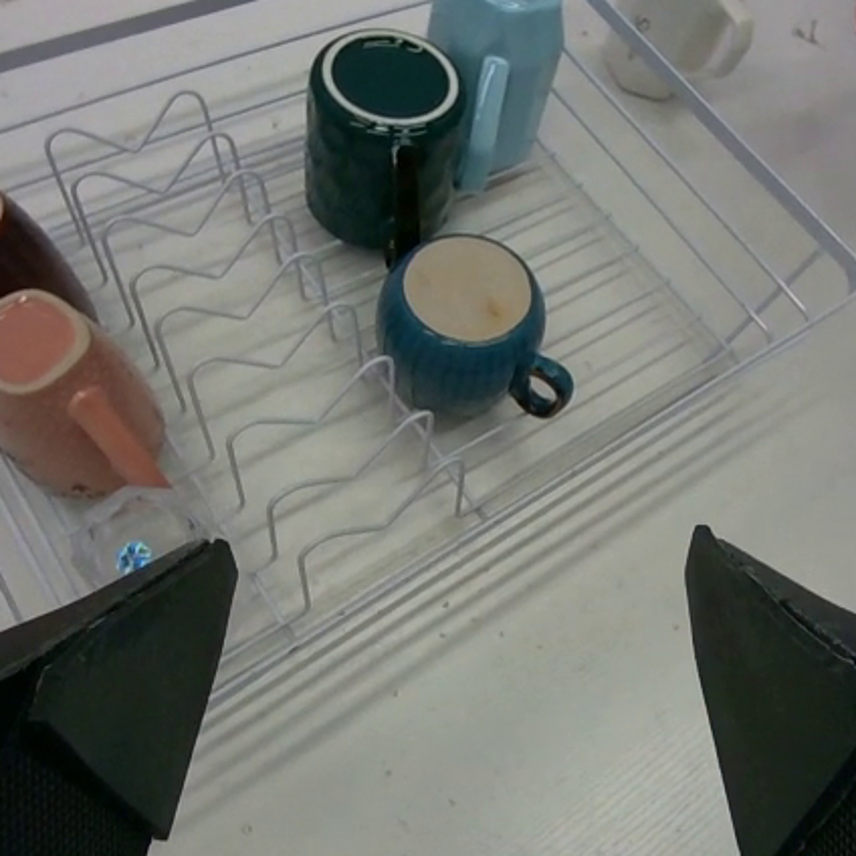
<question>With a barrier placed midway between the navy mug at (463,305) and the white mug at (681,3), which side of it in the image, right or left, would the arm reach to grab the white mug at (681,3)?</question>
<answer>right</answer>
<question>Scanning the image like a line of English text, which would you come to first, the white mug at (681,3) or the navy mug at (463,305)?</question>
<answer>the navy mug</answer>
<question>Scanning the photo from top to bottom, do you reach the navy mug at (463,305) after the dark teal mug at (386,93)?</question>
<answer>yes</answer>
